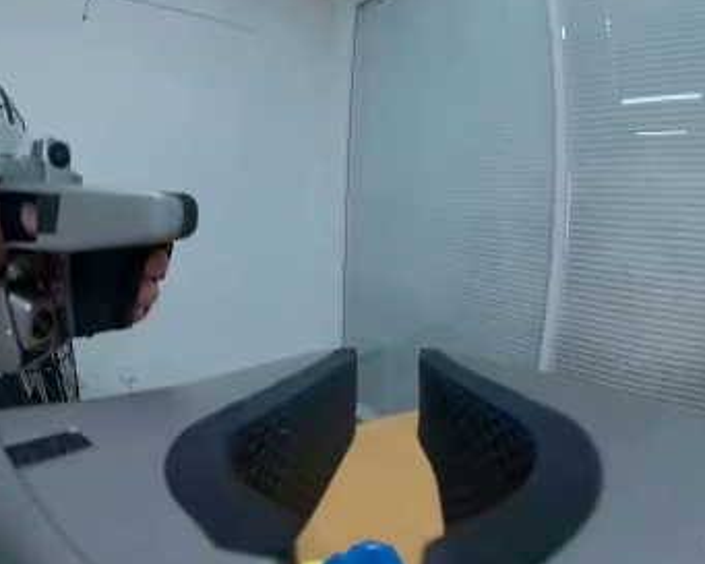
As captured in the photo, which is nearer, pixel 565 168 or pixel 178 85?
pixel 565 168

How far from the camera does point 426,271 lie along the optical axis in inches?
52.55

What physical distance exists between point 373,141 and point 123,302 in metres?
1.488

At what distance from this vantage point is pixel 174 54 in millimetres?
1156

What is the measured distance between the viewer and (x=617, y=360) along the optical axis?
0.805 meters

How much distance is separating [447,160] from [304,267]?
1.074 m

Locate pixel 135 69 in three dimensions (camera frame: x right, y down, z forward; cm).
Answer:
(-105.8, -91.0, 108.6)

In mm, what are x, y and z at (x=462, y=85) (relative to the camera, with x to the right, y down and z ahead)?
(426, -749, 996)

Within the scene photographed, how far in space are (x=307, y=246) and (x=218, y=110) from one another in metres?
0.910

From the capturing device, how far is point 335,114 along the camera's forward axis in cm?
160.5

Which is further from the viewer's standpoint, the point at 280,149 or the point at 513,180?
the point at 280,149

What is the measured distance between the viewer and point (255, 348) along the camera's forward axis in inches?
72.03

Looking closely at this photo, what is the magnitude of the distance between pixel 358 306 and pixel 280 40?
159.4cm

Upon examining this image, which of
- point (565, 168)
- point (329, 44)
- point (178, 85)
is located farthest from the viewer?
point (329, 44)

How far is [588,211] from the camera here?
30.76 inches

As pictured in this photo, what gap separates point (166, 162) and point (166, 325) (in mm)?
803

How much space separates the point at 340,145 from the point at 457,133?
0.762 m

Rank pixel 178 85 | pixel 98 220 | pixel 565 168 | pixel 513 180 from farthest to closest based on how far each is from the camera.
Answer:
pixel 178 85
pixel 513 180
pixel 565 168
pixel 98 220

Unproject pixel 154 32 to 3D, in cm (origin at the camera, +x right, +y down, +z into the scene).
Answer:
(-101.1, -111.8, 106.1)

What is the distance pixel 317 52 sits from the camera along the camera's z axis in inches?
61.04

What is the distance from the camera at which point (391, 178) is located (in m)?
1.392

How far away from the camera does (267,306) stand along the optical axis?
181.0 cm
